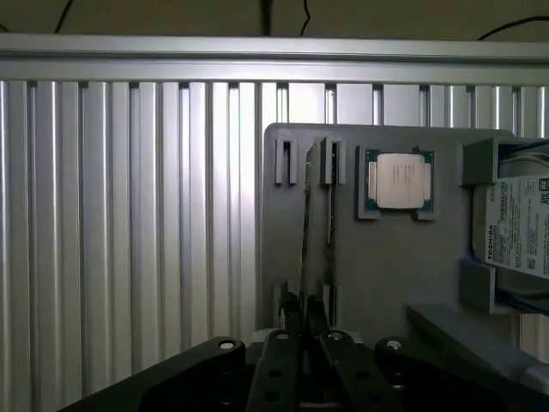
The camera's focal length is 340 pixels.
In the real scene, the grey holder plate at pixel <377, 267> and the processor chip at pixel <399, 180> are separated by seven centimetres, point to point.
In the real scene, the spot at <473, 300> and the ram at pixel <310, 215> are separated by fourteen centimetres, point to point.
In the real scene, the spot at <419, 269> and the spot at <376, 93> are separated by fifteen centimetres, point to point.
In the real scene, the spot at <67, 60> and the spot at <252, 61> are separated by fifteen centimetres, point to point.
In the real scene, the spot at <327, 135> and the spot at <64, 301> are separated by twenty-five centimetres, point to point.
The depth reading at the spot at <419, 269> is twenty-seven centimetres.
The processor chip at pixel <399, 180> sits twenty-six centimetres from the camera.
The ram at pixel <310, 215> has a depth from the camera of twenty-seven centimetres.
